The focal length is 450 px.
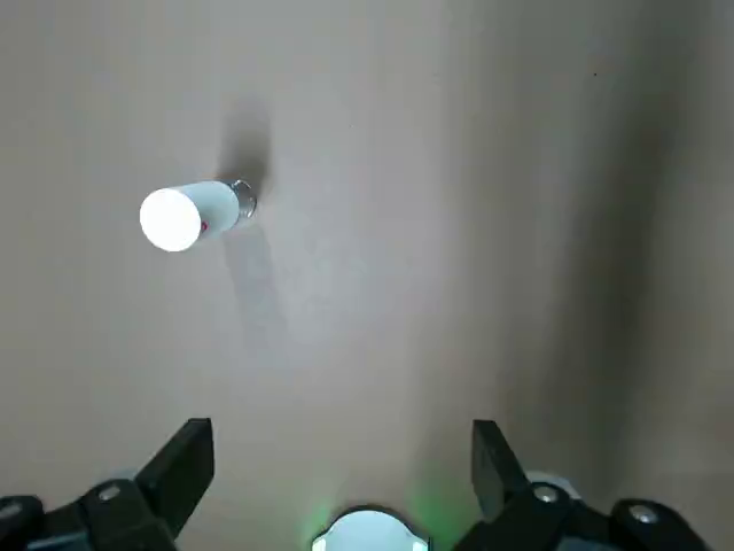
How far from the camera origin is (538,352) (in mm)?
624

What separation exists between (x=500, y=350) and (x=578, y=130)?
30.3 cm

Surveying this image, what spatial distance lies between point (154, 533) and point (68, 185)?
0.644 meters

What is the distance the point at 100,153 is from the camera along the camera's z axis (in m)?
0.571

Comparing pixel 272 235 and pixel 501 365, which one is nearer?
pixel 272 235

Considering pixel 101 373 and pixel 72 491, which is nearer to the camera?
pixel 101 373

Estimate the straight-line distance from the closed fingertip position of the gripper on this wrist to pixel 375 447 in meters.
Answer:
0.563

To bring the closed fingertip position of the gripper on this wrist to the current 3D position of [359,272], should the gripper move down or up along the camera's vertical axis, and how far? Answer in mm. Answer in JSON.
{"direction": "up", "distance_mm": 63}

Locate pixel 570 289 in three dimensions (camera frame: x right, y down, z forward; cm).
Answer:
(27.1, 1.1, 59.6)

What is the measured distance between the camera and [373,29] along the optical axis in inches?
20.38

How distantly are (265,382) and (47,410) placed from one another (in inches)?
13.95

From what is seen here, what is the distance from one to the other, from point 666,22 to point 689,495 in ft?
2.186

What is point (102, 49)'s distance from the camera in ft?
1.758

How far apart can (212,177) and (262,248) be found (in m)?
0.110

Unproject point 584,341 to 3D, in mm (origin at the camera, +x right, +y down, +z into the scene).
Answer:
(299, 83, 616)

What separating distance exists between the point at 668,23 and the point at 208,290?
65.3 cm

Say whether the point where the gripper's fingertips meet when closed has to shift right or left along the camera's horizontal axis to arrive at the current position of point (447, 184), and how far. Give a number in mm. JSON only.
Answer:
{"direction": "right", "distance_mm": 108}

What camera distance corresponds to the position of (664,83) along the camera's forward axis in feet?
1.705

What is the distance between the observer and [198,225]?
41.4cm

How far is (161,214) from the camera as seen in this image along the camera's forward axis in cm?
41.2

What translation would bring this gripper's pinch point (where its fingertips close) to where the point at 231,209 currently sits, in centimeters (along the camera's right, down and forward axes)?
(-14.3, -13.0, 33.2)

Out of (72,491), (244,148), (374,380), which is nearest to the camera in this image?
(244,148)

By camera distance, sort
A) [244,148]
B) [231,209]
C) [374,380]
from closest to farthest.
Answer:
[231,209]
[244,148]
[374,380]

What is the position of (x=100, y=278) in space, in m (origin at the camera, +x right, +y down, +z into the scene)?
(-0.378, -0.005, 0.622)

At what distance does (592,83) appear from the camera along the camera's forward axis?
52.3 centimetres

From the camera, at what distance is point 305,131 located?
55.3 cm

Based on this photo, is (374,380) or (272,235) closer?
(272,235)
